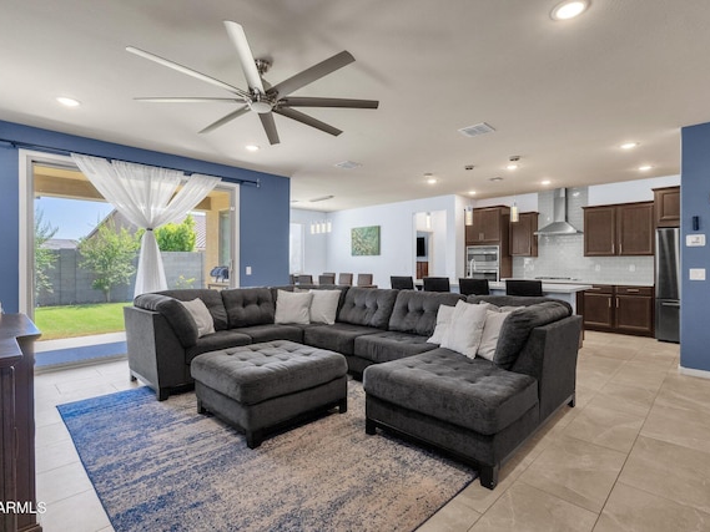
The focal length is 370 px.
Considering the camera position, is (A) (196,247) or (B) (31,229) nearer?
(B) (31,229)

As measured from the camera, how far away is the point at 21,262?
3791mm

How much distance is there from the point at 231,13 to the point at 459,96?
6.27 feet

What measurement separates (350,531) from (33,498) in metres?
1.31

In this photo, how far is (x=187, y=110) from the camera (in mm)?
3427

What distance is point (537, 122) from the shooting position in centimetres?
372

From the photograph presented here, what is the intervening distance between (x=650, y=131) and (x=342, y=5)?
150 inches

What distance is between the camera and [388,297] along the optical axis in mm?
4171

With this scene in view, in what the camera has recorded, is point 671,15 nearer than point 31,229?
Yes

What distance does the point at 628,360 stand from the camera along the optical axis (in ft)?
14.9

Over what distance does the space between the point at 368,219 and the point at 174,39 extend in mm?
7036

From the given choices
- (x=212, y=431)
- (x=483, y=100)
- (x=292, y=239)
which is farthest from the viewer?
(x=292, y=239)

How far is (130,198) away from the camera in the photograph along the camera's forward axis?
14.7 feet

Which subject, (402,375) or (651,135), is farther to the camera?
(651,135)

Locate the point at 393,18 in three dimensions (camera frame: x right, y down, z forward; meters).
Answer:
(0.22, -1.43, 2.13)

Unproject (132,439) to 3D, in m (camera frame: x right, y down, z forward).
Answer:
(-1.52, 1.18, 2.52)

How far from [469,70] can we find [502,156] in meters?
2.48

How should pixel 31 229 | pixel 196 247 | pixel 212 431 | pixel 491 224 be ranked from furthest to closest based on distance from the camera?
1. pixel 491 224
2. pixel 196 247
3. pixel 31 229
4. pixel 212 431

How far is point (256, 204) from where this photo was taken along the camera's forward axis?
5729 mm

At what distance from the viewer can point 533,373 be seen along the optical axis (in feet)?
7.86

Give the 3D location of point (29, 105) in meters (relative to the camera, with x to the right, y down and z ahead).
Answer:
(-2.93, -1.45, 3.33)

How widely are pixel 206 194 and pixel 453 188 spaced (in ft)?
14.6

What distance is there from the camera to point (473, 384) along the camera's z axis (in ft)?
7.18
